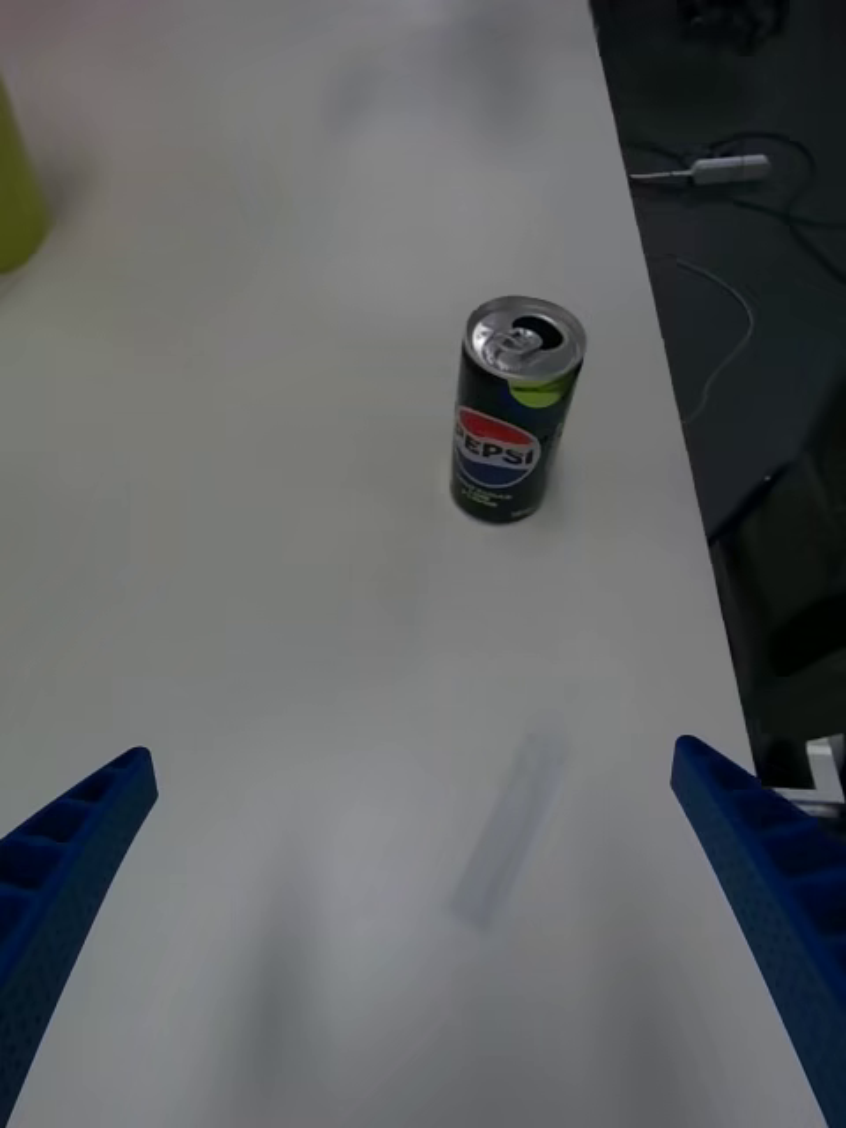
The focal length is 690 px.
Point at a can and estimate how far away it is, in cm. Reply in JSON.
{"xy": [519, 378], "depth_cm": 28.0}
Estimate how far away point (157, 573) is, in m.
0.341
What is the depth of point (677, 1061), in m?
0.244
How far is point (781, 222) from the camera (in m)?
1.915
